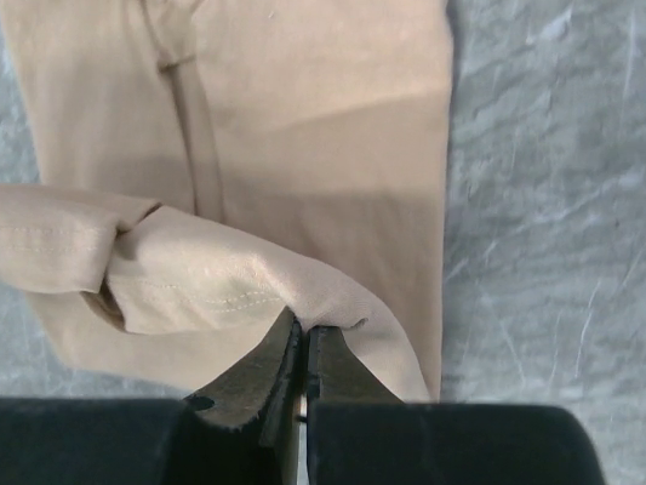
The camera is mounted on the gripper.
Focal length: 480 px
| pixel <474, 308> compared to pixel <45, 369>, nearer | pixel <474, 308> |
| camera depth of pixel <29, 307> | 32.8 centimetres |
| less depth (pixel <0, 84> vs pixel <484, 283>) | pixel <484, 283> |
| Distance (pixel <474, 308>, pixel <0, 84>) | 29.0 centimetres |
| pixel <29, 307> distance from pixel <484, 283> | 30.0 centimetres |
